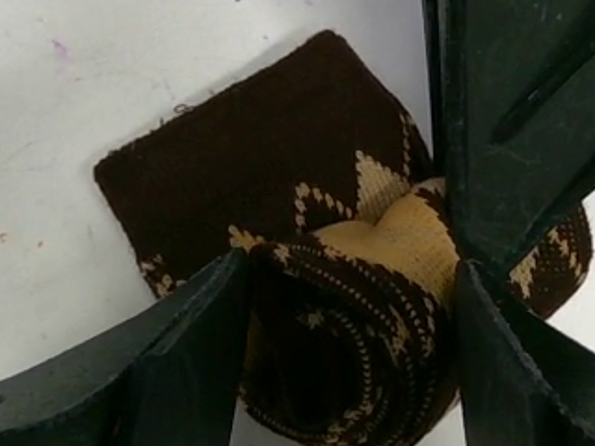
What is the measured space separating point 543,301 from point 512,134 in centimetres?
4.4

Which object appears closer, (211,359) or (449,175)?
(211,359)

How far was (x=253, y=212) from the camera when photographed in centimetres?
16.5

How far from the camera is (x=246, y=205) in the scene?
6.53 inches

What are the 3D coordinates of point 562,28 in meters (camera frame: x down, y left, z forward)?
(-0.040, -0.054, 0.142)

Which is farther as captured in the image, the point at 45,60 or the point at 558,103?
the point at 45,60

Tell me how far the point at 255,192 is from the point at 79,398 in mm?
91

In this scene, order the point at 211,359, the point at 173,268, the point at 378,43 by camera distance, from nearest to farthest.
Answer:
the point at 211,359, the point at 173,268, the point at 378,43

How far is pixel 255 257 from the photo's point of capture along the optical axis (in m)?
0.155

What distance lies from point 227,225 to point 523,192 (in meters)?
0.065

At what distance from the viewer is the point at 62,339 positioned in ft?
0.537

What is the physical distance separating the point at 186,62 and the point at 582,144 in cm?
10.3

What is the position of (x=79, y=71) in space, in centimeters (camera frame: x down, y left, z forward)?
(-3.7, 5.2, 18.0)

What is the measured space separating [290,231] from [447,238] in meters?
0.035

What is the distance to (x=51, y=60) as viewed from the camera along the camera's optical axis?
178mm

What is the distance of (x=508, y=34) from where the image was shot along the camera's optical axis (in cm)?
14.3

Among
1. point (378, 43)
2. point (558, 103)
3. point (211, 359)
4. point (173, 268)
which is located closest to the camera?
point (211, 359)

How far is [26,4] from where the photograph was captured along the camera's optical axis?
17.9cm

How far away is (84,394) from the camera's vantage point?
82 millimetres

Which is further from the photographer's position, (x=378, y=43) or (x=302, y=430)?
(x=378, y=43)

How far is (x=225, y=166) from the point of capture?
16.9cm

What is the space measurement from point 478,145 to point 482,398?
62 millimetres

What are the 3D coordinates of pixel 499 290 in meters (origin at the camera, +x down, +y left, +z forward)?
(0.011, -0.034, 0.119)
